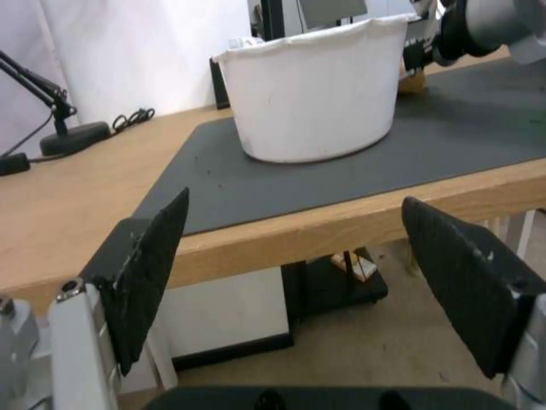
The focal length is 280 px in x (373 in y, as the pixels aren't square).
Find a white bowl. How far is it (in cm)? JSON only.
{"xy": [311, 94], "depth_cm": 26.2}
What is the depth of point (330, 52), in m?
0.246
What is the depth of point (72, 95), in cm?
79.7
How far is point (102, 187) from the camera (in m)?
0.377
